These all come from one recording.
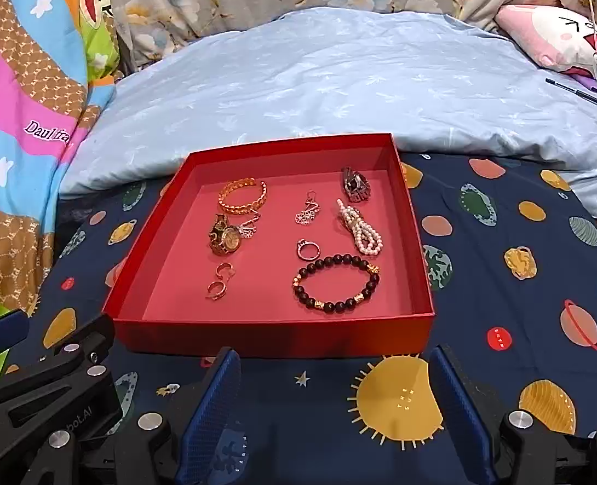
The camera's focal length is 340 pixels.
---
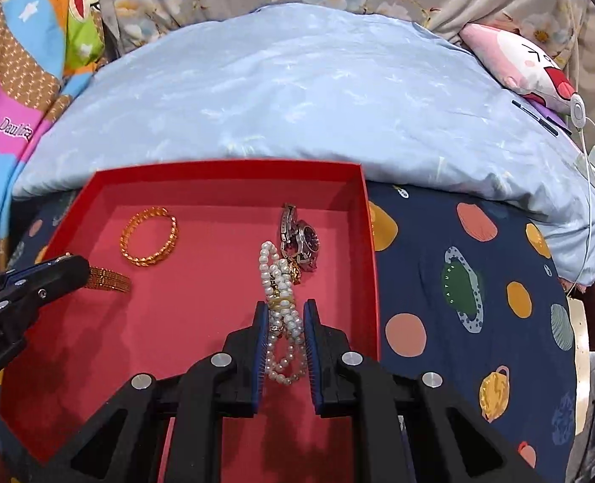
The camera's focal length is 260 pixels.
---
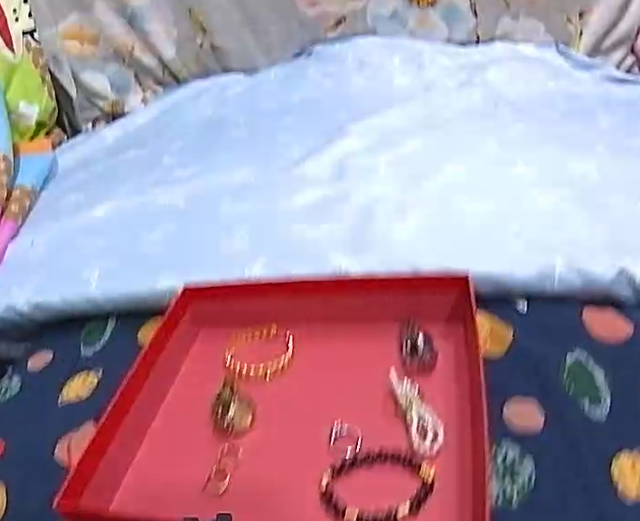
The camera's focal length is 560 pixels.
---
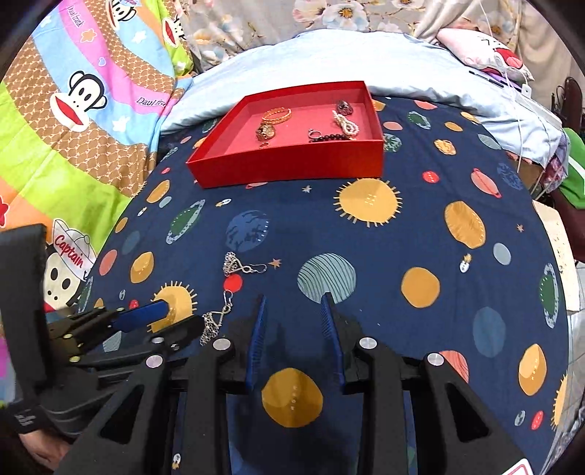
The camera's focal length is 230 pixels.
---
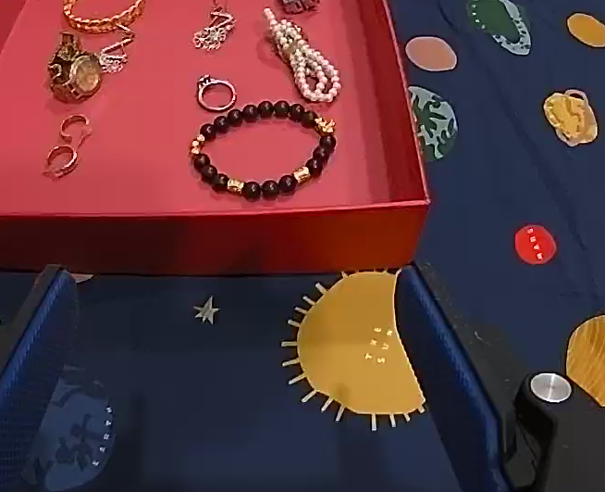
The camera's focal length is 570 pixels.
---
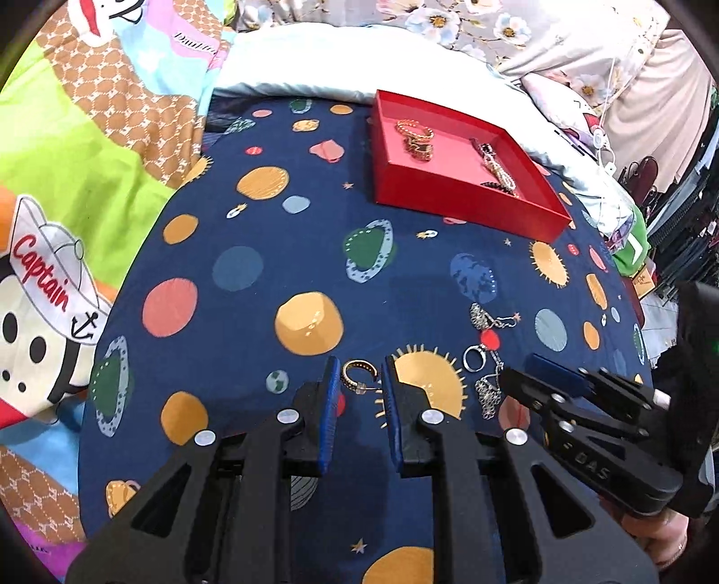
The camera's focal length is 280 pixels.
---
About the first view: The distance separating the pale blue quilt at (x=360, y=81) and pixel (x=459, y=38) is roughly 20.9 inches.
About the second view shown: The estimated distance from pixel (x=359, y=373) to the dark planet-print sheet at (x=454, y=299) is 5.3 inches.
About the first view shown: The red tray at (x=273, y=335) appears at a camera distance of 8.3 inches.
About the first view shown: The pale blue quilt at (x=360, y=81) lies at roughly 21.3 inches from the camera.
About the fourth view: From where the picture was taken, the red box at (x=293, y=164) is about 9.6 inches away.
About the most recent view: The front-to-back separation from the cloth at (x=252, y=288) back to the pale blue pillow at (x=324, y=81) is 6.4 inches.
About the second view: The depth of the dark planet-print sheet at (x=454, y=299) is 6.5 inches.
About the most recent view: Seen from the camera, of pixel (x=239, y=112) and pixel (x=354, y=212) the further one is pixel (x=239, y=112).
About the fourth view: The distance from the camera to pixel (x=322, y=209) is 9.1 inches.
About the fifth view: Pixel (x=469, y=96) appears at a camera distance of 11.7 inches.
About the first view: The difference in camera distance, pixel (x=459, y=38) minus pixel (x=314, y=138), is 16.2 inches.
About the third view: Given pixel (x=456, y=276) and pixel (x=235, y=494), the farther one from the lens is pixel (x=456, y=276).
